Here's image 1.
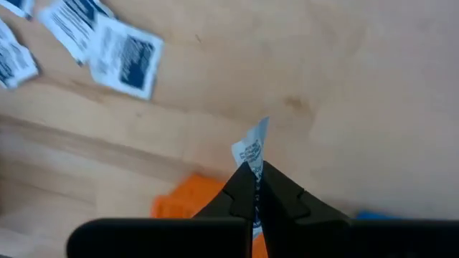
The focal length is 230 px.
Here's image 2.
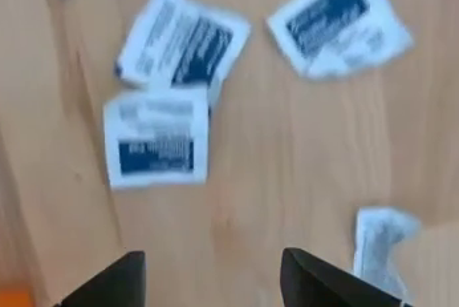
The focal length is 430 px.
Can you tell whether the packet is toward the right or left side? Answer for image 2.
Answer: left
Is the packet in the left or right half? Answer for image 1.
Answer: left
